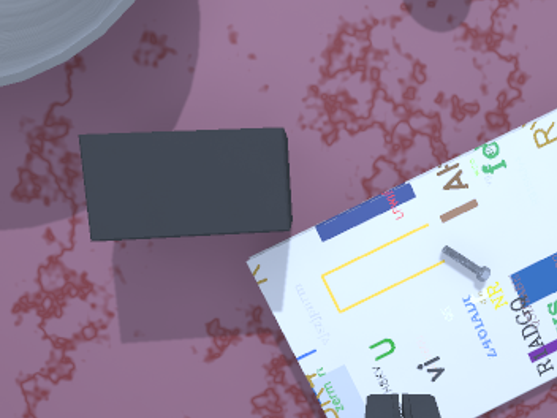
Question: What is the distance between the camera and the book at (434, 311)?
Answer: 0.228 m

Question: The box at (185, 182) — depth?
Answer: 0.192 m

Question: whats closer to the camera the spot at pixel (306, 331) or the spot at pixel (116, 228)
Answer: The spot at pixel (116, 228)

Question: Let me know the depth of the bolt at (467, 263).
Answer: 0.221 m

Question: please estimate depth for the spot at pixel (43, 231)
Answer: 0.248 m

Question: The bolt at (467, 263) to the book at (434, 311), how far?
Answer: 0.027 m

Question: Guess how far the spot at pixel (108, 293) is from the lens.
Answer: 0.248 m

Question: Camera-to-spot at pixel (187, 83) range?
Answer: 0.241 m

